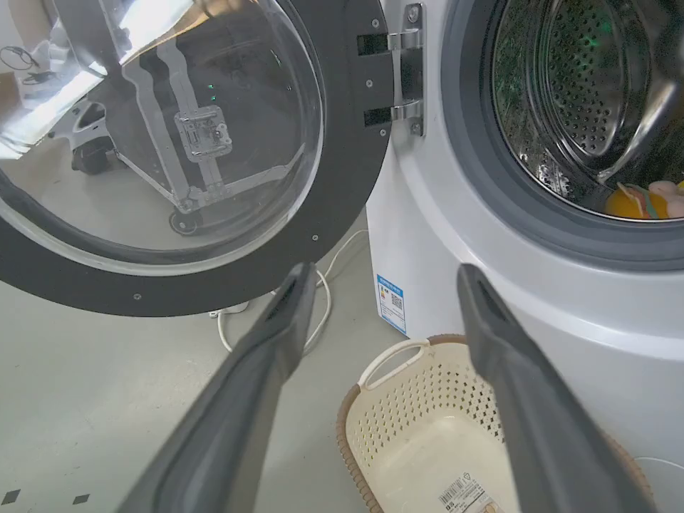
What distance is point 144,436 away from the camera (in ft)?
2.008

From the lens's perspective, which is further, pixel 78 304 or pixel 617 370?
pixel 78 304

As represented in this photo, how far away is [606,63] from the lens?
1.715 feet

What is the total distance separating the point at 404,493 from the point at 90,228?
479 mm

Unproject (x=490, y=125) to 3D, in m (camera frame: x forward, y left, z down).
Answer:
(0.384, -0.171, -0.152)

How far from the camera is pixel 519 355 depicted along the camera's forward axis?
0.232 feet

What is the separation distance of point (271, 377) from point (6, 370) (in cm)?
104.2

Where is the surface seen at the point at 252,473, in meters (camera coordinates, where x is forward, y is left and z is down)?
(0.068, 0.017, 0.042)

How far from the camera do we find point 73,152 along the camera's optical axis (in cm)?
29.8

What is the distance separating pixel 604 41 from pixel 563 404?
2.309ft

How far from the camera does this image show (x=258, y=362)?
0.257ft

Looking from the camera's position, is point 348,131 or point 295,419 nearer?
point 348,131

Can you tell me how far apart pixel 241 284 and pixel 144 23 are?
0.272 meters

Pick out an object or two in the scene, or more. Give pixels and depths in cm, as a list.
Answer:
- door (344, 179): 41.5 cm

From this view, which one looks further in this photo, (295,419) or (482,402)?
(295,419)

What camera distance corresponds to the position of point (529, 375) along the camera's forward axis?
6.7cm

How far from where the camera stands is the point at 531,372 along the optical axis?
0.067 m

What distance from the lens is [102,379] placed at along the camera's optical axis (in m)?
0.735
